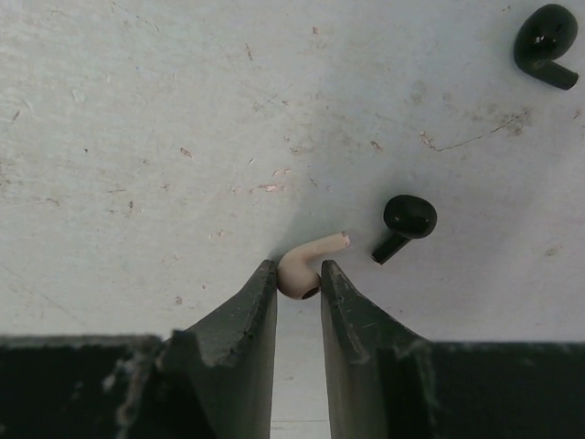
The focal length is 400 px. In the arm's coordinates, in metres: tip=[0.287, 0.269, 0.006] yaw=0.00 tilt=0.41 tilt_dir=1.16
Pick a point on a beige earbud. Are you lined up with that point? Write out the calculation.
Beige earbud: at (297, 276)
Spot straight below the gripper: (297, 267)
Error right in the image ≈ 0.000 m
Error up in the image ≈ -0.004 m
Image right, in the arm's axes = (cos(yaw), sin(yaw)) = (cos(0.00), sin(0.00)) = (1.000, 0.000)
Image up, in the arm's axes = (-sin(yaw), cos(yaw)) = (0.000, 1.000)
Move = error right · image right + error up · image up = 0.000 · (1.000, 0.000) + (-0.004) · (0.000, 1.000) = (0.000, -0.004) m
Target = tip + move = (0.287, 0.269) + (0.000, -0.004) = (0.287, 0.265) m
Length of the move = √(0.000² + (-0.004)²) = 0.004 m
Lined up (within 0.02 m)? 0.004 < 0.02, so yes
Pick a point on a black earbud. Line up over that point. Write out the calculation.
Black earbud: at (547, 31)
Spot straight below the gripper: (297, 267)
Error right in the image ≈ 0.075 m
Error up in the image ≈ 0.080 m
Image right, in the arm's axes = (cos(yaw), sin(yaw)) = (cos(0.00), sin(0.00)) = (1.000, 0.000)
Image up, in the arm's axes = (-sin(yaw), cos(yaw)) = (0.000, 1.000)
Move = error right · image right + error up · image up = 0.075 · (1.000, 0.000) + 0.080 · (0.000, 1.000) = (0.075, 0.080) m
Target = tip + move = (0.287, 0.269) + (0.075, 0.080) = (0.362, 0.349) m
Length of the move = √(0.075² + 0.080²) = 0.110 m
Lined up already (within 0.02 m)? 0.110 ≥ 0.02, so no
